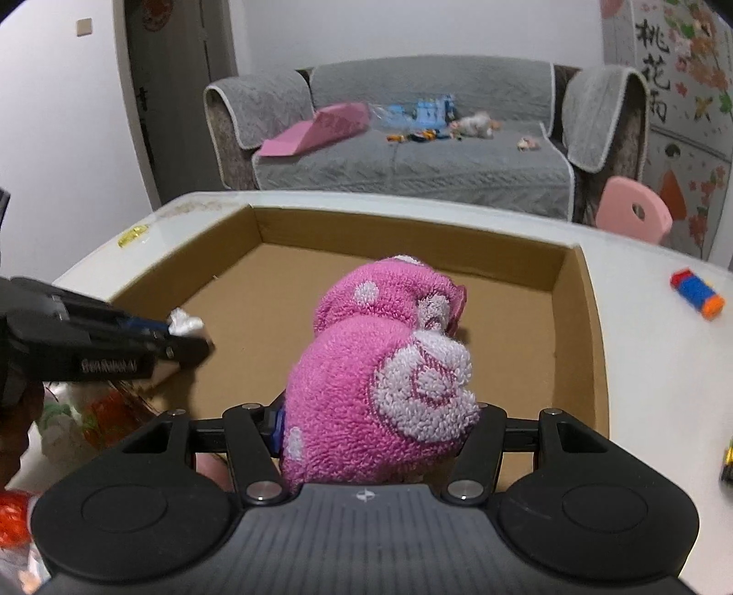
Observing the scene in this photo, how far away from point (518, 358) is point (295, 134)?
4.251 feet

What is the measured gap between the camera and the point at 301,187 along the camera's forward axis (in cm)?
117.7

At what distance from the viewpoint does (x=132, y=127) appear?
3.648 ft

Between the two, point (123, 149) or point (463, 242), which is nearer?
point (463, 242)

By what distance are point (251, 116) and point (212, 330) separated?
1242mm

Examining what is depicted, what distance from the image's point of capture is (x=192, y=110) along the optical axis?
5.595 ft

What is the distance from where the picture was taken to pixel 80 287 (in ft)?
1.188

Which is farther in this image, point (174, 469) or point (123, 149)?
point (123, 149)

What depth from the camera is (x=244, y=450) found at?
2.87 inches

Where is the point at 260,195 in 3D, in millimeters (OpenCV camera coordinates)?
(-171, -191, 515)

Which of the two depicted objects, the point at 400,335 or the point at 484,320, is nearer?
the point at 400,335

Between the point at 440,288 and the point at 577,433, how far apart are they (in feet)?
0.264

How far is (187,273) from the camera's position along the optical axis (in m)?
0.285

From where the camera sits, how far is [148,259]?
15.38 inches

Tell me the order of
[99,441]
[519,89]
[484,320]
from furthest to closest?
[519,89], [484,320], [99,441]

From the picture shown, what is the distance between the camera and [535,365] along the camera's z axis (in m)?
0.201

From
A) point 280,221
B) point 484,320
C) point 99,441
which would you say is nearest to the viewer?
point 99,441

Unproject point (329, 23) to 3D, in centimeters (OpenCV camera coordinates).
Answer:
(-18.5, -148.6, 127.3)

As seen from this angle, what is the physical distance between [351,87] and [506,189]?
3.234ft

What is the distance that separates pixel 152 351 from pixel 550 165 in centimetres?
103.4

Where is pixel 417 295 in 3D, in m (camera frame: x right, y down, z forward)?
(0.020, -0.006, 0.133)

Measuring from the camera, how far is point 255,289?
29.6 centimetres

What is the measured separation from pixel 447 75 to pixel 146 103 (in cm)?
202.8
